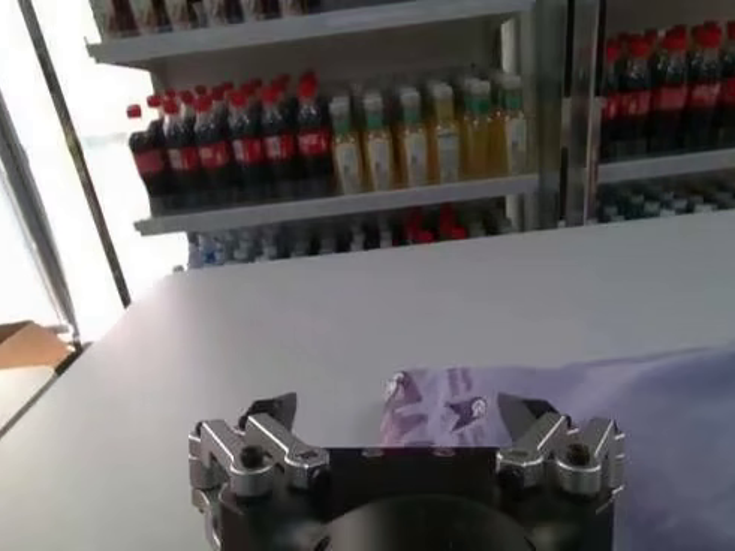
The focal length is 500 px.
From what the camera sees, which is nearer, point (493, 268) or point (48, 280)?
point (493, 268)

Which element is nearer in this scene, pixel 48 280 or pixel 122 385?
pixel 122 385

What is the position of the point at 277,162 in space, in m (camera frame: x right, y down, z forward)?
(-0.193, -0.242, 1.064)

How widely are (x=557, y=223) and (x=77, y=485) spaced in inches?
36.87

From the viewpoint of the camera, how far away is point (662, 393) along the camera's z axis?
29.9 cm

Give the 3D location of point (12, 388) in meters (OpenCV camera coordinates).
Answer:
(-0.286, 0.091, 0.393)

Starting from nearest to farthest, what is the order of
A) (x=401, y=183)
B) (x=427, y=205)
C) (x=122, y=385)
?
(x=122, y=385) → (x=401, y=183) → (x=427, y=205)

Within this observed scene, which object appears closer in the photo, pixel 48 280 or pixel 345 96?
pixel 345 96

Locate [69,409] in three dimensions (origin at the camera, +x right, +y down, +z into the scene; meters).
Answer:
(-0.221, 0.099, 0.362)

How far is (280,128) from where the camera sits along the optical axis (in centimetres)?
103.7

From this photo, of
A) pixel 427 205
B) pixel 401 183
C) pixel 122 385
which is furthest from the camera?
pixel 427 205

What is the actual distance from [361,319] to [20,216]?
1.811 metres

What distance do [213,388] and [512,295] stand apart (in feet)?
0.872

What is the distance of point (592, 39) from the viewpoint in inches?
34.27

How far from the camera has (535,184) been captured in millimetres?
1058

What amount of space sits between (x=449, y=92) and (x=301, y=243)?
20.13 inches

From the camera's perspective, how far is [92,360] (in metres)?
0.423

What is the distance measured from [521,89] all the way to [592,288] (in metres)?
0.704

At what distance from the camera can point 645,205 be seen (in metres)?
1.184

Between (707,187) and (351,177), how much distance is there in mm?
961

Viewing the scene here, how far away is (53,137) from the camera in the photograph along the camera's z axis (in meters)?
1.652

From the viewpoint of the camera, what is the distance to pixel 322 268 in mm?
545

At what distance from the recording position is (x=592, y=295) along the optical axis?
0.427 meters
